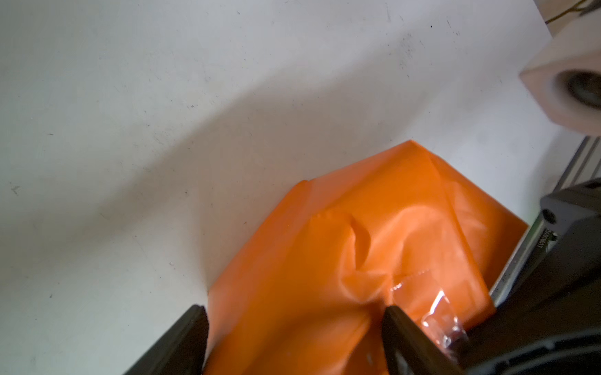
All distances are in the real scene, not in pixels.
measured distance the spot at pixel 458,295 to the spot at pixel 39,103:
285 mm.
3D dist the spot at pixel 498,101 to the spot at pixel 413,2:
176 mm.
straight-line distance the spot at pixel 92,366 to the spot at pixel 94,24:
241 mm.
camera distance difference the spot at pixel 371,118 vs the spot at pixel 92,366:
95 mm.
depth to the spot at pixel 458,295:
107 mm.
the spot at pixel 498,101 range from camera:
330 mm.
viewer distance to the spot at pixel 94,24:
177 mm.
